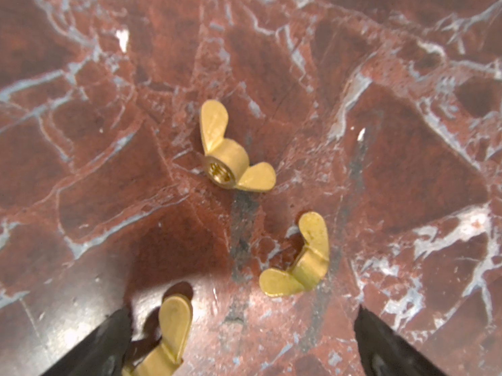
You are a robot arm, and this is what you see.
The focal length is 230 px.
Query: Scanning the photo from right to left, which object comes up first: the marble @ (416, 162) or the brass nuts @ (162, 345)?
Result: the marble
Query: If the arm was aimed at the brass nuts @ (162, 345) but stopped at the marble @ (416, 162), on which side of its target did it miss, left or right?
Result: right
